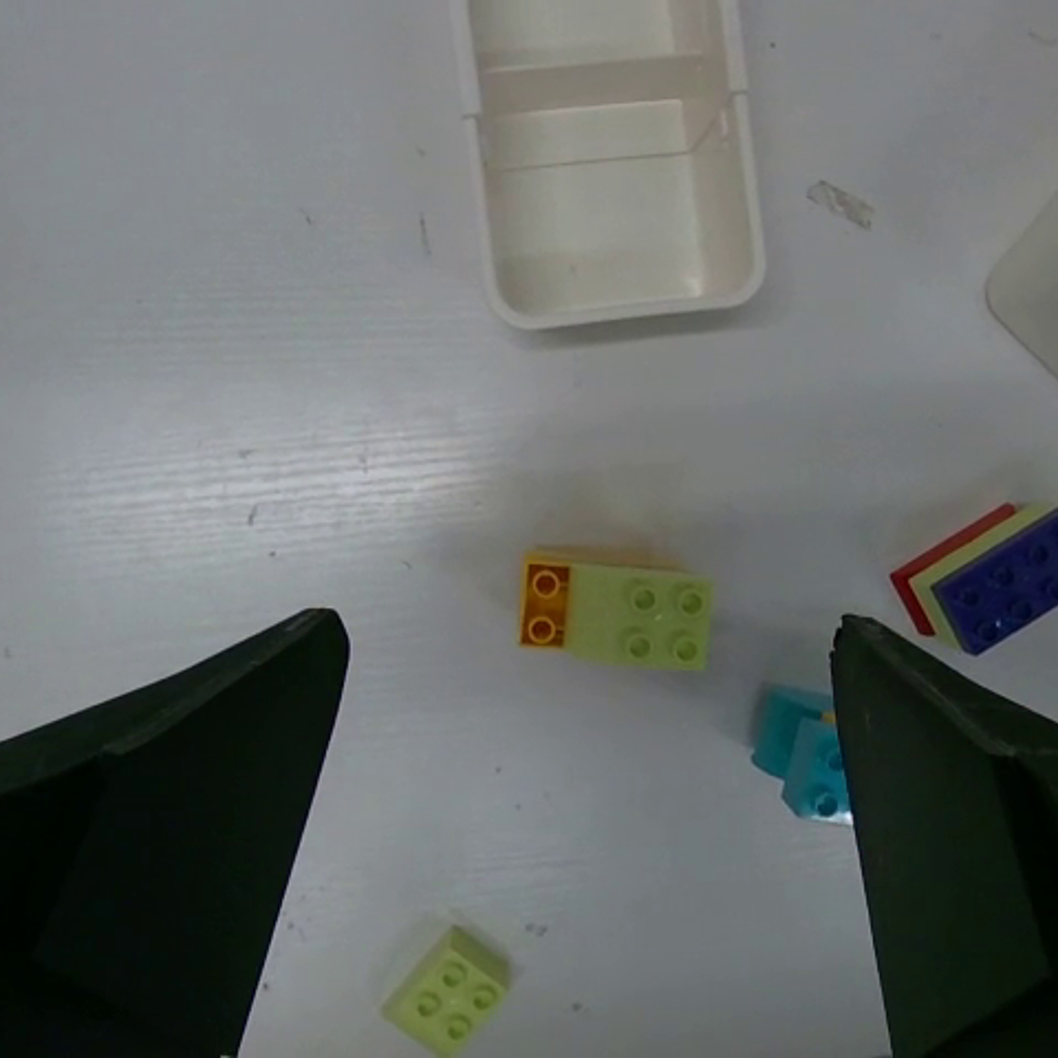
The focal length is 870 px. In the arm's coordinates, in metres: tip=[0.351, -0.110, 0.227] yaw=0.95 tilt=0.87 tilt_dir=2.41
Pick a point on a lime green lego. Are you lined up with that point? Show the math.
Lime green lego: at (459, 986)
Spot straight below the gripper: (535, 573)
Error right in the picture ≈ -0.029 m
Error up in the picture ≈ -0.172 m
Picture right, in the arm's axes = (cos(yaw), sin(yaw)) = (cos(0.95), sin(0.95)) = (0.582, 0.813)
Picture up, in the arm's axes = (-sin(yaw), cos(yaw)) = (-0.813, 0.582)
Move = error right · picture right + error up · picture up = -0.029 · (0.582, 0.813) + (-0.172) · (-0.813, 0.582) = (0.123, -0.124) m
Goal = tip + move = (0.351, -0.110) + (0.123, -0.124) = (0.474, -0.234) m
Length of the move = √(0.123² + (-0.124)²) = 0.175 m
Lined up (within 0.02 m)? 0.175 ≥ 0.02, so no
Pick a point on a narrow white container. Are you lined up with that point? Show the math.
Narrow white container: at (605, 111)
Spot straight below the gripper: (535, 573)
Error right in the picture ≈ 0.029 m
Error up in the picture ≈ 0.184 m
Picture right, in the arm's axes = (cos(yaw), sin(yaw)) = (cos(0.95), sin(0.95)) = (0.582, 0.813)
Picture up, in the arm's axes = (-sin(yaw), cos(yaw)) = (-0.813, 0.582)
Move = error right · picture right + error up · picture up = 0.029 · (0.582, 0.813) + 0.184 · (-0.813, 0.582) = (-0.133, 0.131) m
Goal = tip + move = (0.351, -0.110) + (-0.133, 0.131) = (0.218, 0.021) m
Length of the move = √((-0.133)² + 0.131²) = 0.187 m
Lined up (within 0.02 m)? 0.187 ≥ 0.02, so no
